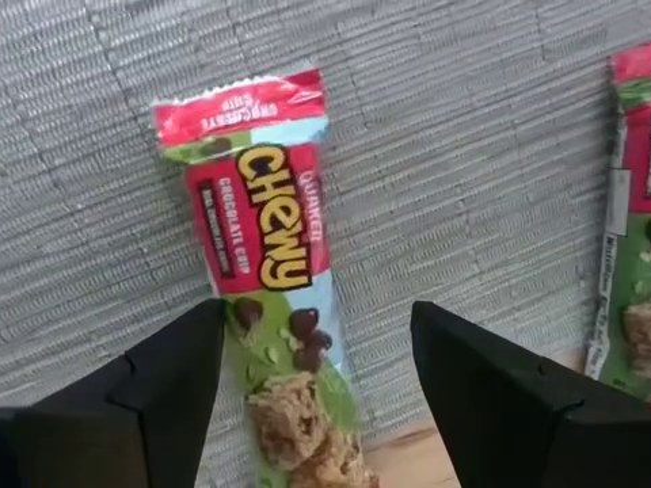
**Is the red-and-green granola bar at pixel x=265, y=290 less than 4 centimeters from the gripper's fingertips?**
Yep

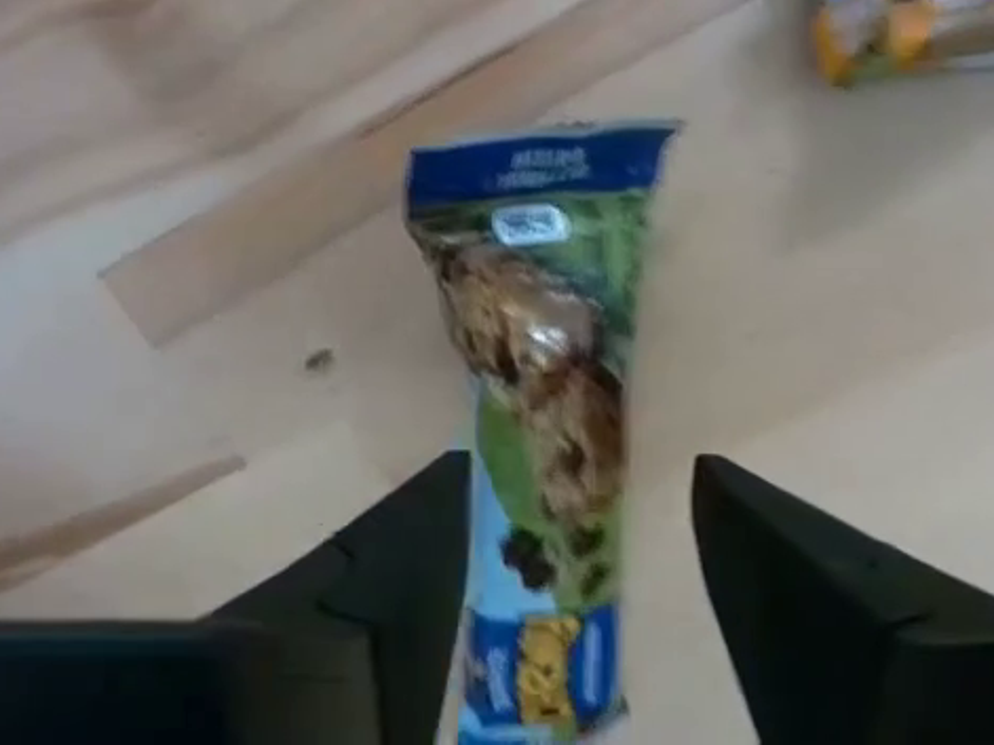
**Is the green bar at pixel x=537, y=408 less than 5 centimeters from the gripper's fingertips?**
Yep

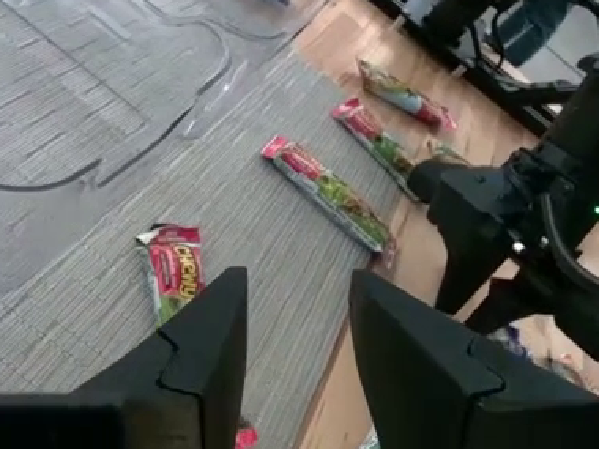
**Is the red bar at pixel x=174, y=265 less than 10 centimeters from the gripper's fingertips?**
Nope

